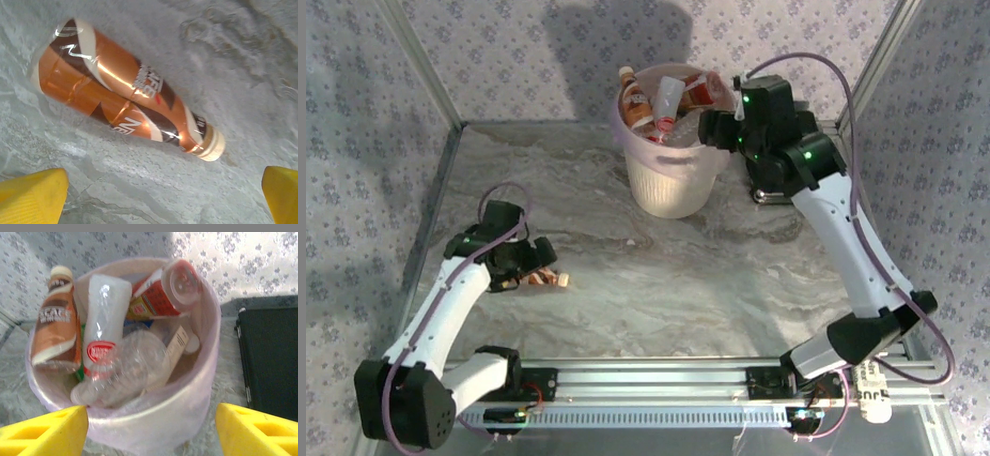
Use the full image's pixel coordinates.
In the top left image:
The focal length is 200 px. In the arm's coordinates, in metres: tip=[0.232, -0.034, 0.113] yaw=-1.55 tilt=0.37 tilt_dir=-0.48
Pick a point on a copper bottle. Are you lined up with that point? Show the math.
Copper bottle: at (124, 97)
Going straight down, the gripper lands at: (149, 140)
Error right in the image ≈ -0.017 m
Error up in the image ≈ 0.035 m
Image right, in the arm's axes = (cos(yaw), sin(yaw)) = (cos(-1.55), sin(-1.55)) = (0.021, -1.000)
Image up, in the arm's axes = (-sin(yaw), cos(yaw)) = (1.000, 0.021)
Move = error right × image right + error up × image up = -0.017 × (0.021, -1.000) + 0.035 × (1.000, 0.021) = (0.035, 0.018) m
New position = tip + move = (0.232, -0.034) + (0.035, 0.018) = (0.267, -0.016) m
Length of the move = √(0.035² + 0.018²) = 0.039 m
Lined up (within 0.02 m)? 0.039 ≥ 0.02, so no
